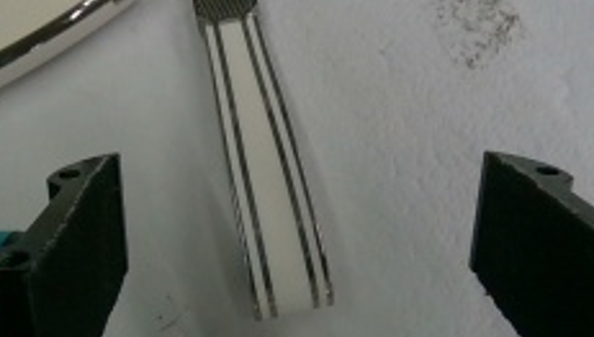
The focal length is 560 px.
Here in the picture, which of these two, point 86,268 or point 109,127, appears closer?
point 86,268

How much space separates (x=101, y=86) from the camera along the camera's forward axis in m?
0.145

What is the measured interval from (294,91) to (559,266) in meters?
0.083

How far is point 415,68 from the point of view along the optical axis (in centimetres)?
15.2

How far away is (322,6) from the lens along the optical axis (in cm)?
15.5

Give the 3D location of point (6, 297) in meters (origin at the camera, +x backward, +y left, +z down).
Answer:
(-0.062, 0.034, 0.015)

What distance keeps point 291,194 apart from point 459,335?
5.2 cm

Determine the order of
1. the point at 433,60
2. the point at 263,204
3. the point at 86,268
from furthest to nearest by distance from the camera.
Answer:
1. the point at 433,60
2. the point at 263,204
3. the point at 86,268

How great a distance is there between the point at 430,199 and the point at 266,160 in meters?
0.043

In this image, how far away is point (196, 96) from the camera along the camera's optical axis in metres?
0.146

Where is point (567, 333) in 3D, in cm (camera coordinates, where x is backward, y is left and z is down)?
(-8.2, -3.7, 2.3)

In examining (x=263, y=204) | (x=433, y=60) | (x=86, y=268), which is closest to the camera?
(x=86, y=268)

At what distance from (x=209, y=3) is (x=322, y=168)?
0.051m

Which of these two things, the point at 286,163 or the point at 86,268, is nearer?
the point at 86,268

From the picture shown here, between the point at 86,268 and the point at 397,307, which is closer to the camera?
the point at 86,268

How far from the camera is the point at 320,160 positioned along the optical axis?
0.144 m

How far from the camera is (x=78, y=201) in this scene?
7.9 centimetres

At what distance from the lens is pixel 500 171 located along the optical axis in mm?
96

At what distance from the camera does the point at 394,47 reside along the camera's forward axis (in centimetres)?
15.3

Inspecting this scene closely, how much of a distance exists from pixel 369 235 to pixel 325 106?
0.035 m

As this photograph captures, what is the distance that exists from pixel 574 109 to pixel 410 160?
0.150 ft

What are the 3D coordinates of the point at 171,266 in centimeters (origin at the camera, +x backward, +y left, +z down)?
(-13.5, 3.1, 2.4)

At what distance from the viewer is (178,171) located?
14.1 centimetres
